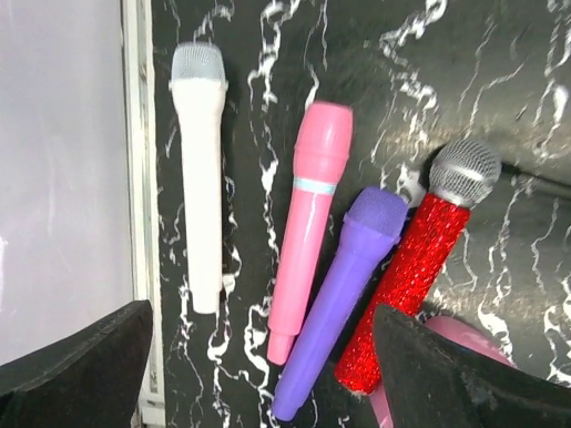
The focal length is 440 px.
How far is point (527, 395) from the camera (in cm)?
7.2
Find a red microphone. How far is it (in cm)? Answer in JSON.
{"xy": [466, 170], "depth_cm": 32.0}
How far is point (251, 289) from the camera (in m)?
0.426
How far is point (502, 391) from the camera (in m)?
0.074
